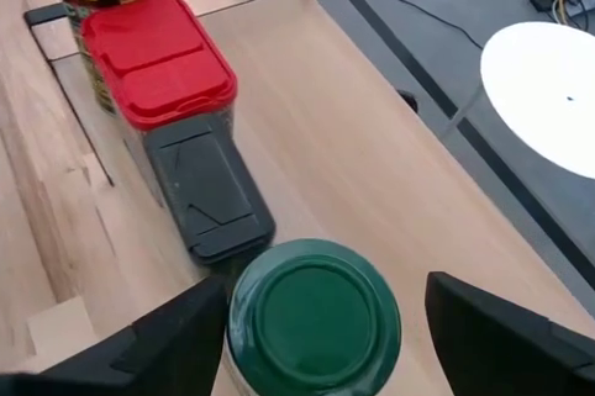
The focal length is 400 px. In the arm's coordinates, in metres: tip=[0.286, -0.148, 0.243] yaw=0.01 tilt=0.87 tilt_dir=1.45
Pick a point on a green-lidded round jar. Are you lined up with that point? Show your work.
Green-lidded round jar: pixel (314, 323)
Where the gripper would land, going straight down: (331, 290)
Offset right in the picture ~ -0.006 m
Offset up in the picture ~ -0.011 m
Picture right, in the arm's axes = (cos(yaw), sin(yaw)) = (cos(0.01), sin(0.01)) = (1.000, 0.010)
Picture up, in the arm's axes = (-sin(yaw), cos(yaw)) = (-0.010, 1.000)
Move = offset right * picture right + offset up * picture up = -0.006 * (1.000, 0.010) + (-0.011) * (-0.010, 1.000) = (-0.006, -0.011) m
Goal = tip + move = (0.286, -0.148) + (-0.006, -0.011) = (0.280, -0.159) m
Length of the move = sqrt((-0.006)**2 + (-0.011)**2) = 0.013 m
Lined up (within 0.02 m)? 0.013 < 0.02, so yes
